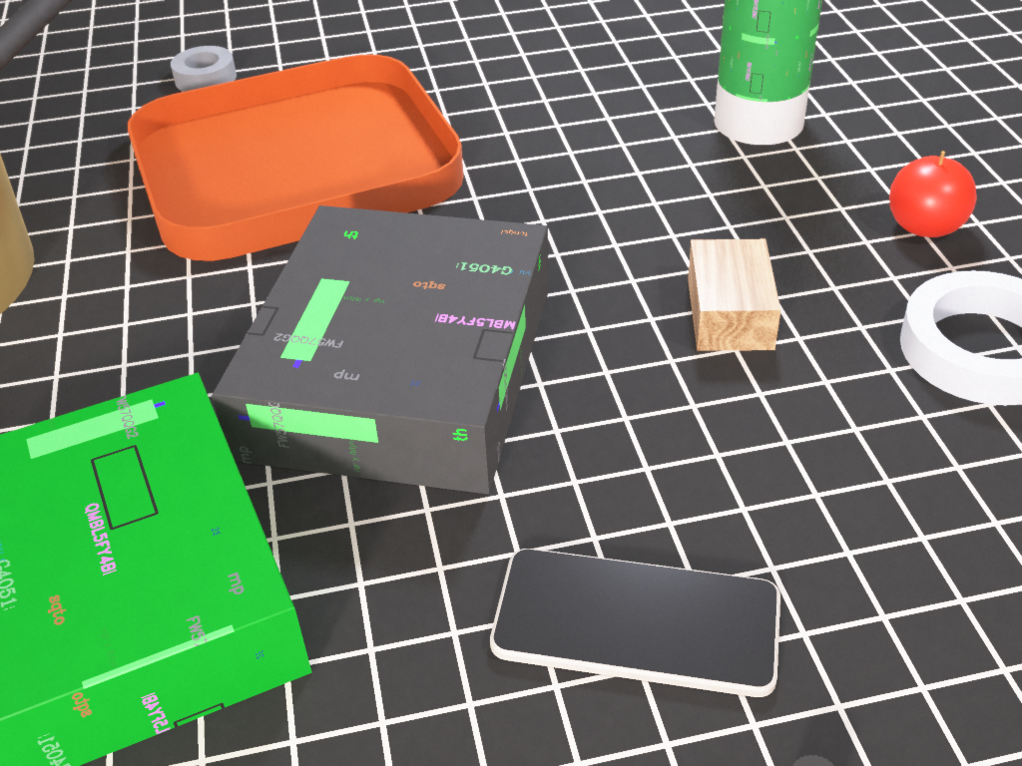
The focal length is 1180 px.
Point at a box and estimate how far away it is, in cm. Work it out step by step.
Pixel: (389, 349)
Edge pixels: (252, 325), (527, 361)
Span in pixels = sqrt((527 - 252)**2 + (361 - 325)**2) = 277 px
Physical span ~ 17.8 cm
Depth = focal length * physical span / span in pixels = 1180 * 17.8 / 277 = 75.8 cm
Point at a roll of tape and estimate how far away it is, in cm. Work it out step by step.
Pixel: (203, 68)
Edge pixels: (173, 73), (232, 60)
Span in pixels = sqrt((232 - 173)**2 + (73 - 60)**2) = 60 px
Physical span ~ 5.5 cm
Depth = focal length * physical span / span in pixels = 1180 * 5.5 / 60 = 108.2 cm
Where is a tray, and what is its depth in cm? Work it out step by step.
Pixel: (290, 154)
Edge pixels: (146, 190), (442, 114)
Span in pixels = sqrt((442 - 146)**2 + (190 - 114)**2) = 306 px
Physical span ~ 25.3 cm
Depth = focal length * physical span / span in pixels = 1180 * 25.3 / 306 = 97.6 cm
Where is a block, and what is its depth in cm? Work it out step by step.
Pixel: (733, 295)
Edge pixels: (690, 295), (777, 294)
Span in pixels = sqrt((777 - 690)**2 + (295 - 294)**2) = 87 px
Physical span ~ 5.7 cm
Depth = focal length * physical span / span in pixels = 1180 * 5.7 / 87 = 77.3 cm
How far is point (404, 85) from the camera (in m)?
1.07
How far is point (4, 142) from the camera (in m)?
1.04
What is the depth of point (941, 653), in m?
0.62
